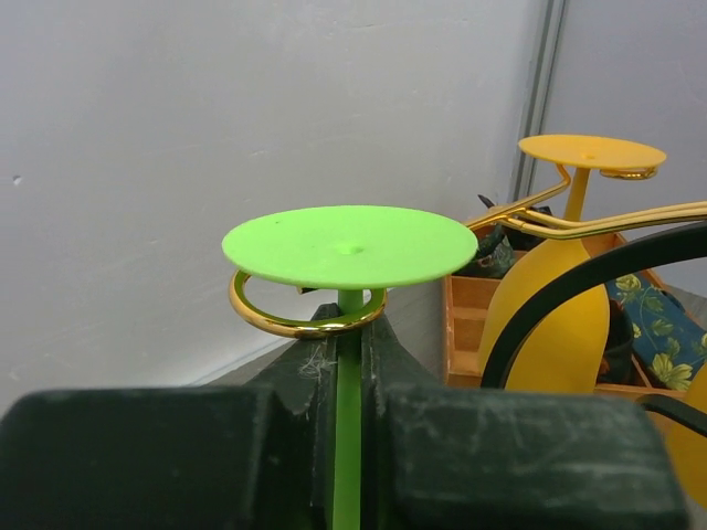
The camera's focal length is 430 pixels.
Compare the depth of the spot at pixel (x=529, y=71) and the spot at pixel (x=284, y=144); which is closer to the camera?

the spot at pixel (x=284, y=144)

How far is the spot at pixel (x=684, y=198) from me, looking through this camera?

60.9 centimetres

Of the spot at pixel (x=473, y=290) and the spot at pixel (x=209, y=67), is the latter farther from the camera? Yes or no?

no

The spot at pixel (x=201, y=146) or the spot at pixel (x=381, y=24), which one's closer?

the spot at pixel (x=201, y=146)

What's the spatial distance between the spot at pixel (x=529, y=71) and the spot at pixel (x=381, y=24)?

33.3 centimetres

